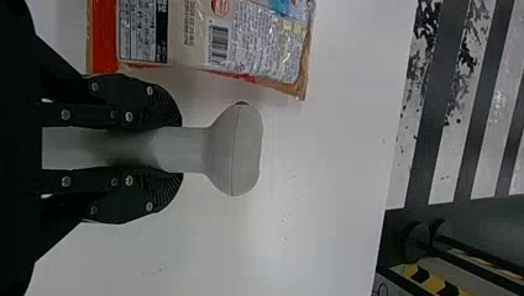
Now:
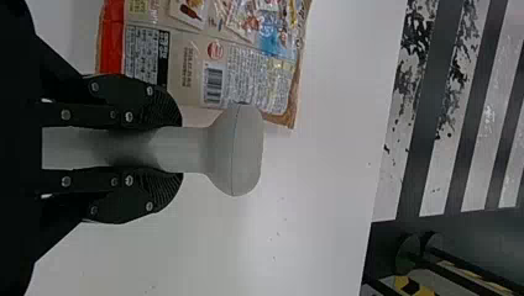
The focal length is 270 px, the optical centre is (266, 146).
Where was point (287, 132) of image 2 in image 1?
[298, 104]
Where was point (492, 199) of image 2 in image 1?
[502, 186]
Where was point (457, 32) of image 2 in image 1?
[467, 14]
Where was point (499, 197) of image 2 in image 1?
[510, 185]
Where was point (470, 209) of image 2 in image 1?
[479, 196]
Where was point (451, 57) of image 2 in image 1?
[460, 40]
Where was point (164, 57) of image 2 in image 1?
[163, 11]
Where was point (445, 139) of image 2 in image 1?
[454, 126]
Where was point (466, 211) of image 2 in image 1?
[476, 199]
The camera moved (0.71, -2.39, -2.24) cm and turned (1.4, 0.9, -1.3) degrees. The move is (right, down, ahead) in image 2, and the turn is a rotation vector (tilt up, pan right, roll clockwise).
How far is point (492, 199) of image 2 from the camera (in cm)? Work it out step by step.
Match in image 1: (502, 186)
Lens distortion: small
With the camera's turn undone = (502, 186) rotated by (-1.4, -0.9, 1.3) degrees = (495, 197)
Parallax in x = 495 - 492 = 3 px, too small to triangulate
Estimated depth ≈ 287.6 cm
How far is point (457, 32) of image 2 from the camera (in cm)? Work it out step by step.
Match in image 1: (467, 14)
Lens distortion: small
With the camera's turn undone = (467, 14) rotated by (-1.4, -0.9, 1.3) degrees = (461, 28)
Parallax in x = 461 - 457 = 4 px, too small to triangulate
Estimated depth ≈ 198.2 cm
